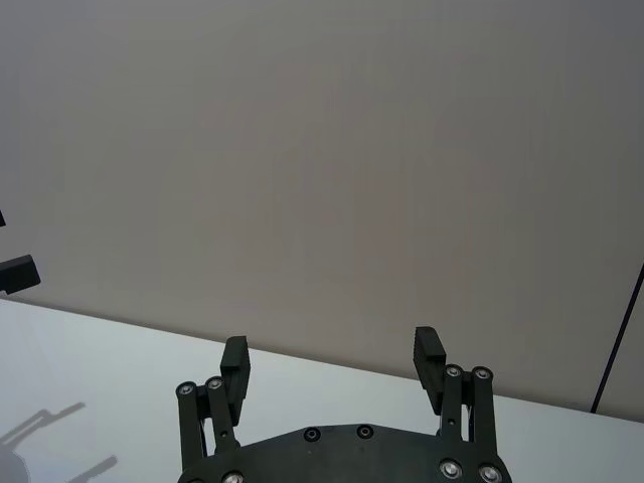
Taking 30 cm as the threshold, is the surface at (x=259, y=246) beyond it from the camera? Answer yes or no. Yes.
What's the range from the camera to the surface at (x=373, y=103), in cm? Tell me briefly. Relative to the camera, the surface at (x=373, y=103) sits at a depth of 33.6 cm.
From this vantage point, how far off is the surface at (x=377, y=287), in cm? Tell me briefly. Relative to the camera, the surface at (x=377, y=287) sits at a depth of 41.0 cm.
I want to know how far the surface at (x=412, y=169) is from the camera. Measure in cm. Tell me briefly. The camera is separated from the surface at (x=412, y=169) by 35.1 cm.
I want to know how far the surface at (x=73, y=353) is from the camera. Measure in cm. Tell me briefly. The range from the camera to the surface at (x=73, y=353) is 46.8 cm.
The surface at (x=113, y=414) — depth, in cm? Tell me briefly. Looking through the camera, the surface at (x=113, y=414) is about 38.6 cm away.
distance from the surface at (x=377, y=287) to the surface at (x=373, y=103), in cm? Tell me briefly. The distance of the surface at (x=377, y=287) from the surface at (x=373, y=103) is about 18.1 cm.
